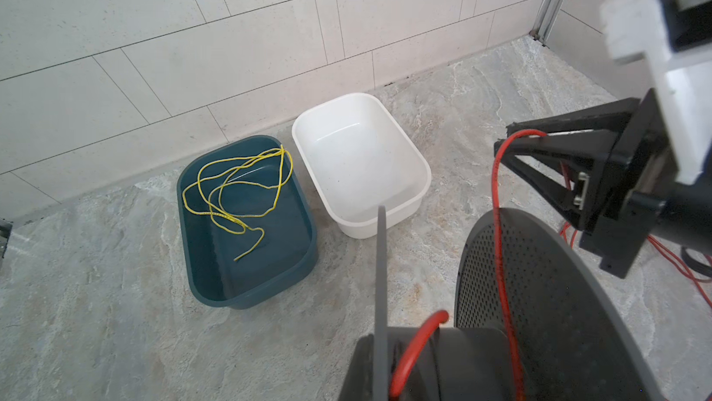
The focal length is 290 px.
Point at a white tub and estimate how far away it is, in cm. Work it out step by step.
Location: (366, 164)
Edge pixels: (315, 185), (408, 138)
Size in the image = sqrt((408 - 315)^2 + (185 - 138)^2) = 104 px
True size: about 17.5 cm
Depth = focal length * true size / size in the image = 290 * 17.5 / 104 = 48.8 cm
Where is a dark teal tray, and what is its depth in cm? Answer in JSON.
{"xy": [224, 282], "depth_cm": 41.3}
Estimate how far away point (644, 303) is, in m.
0.378
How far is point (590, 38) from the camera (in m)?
0.660
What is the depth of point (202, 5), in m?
0.428
